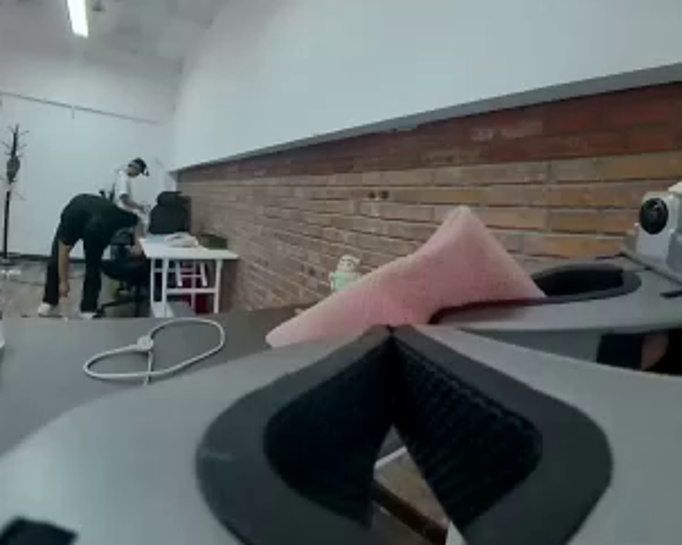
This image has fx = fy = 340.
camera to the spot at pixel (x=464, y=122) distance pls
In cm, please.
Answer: 89.1
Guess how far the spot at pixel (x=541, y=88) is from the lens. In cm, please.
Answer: 59.5
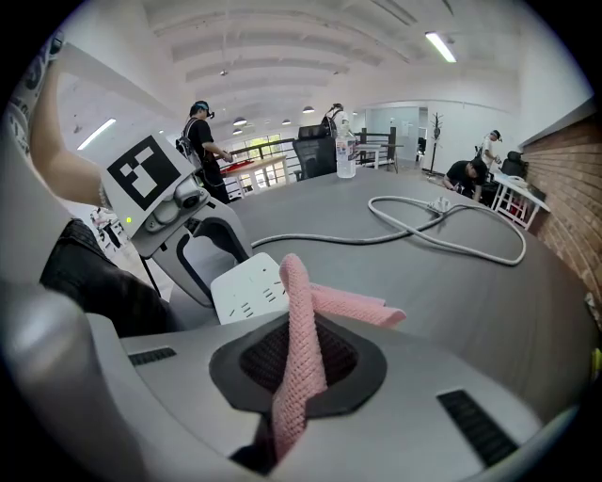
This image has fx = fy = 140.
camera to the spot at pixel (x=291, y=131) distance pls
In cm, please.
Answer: 418.0
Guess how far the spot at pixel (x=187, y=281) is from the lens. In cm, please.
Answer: 12.9
